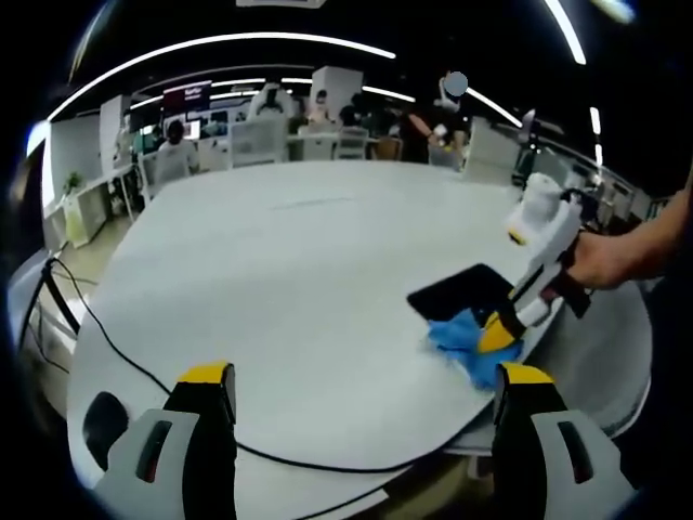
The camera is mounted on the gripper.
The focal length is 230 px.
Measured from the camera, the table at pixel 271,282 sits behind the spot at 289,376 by 12cm.
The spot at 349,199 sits 67cm from the camera.
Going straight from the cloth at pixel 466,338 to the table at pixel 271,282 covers 28cm.
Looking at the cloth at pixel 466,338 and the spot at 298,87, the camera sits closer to the cloth at pixel 466,338.
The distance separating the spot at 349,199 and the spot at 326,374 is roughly 54cm.
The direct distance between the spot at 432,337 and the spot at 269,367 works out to 19cm.
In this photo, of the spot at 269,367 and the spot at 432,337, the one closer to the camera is the spot at 269,367.
